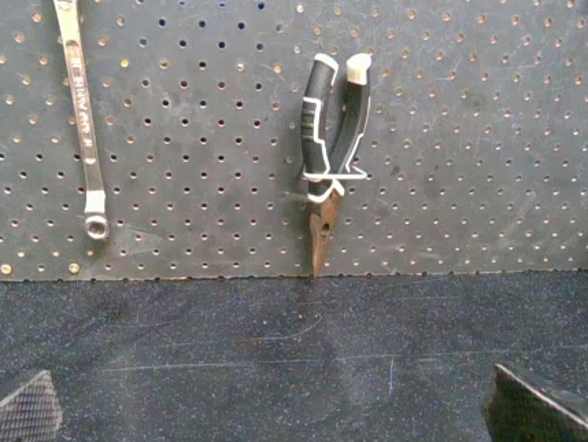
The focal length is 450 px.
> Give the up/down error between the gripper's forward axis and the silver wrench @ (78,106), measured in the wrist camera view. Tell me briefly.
Moving 1.6 centimeters up aligns it.
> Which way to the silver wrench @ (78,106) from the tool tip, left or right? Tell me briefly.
Should be left.
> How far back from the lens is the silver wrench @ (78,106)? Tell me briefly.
The camera is 29.6 centimeters from the silver wrench @ (78,106).
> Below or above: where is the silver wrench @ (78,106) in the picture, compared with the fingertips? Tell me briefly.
In the picture, the silver wrench @ (78,106) is above the fingertips.
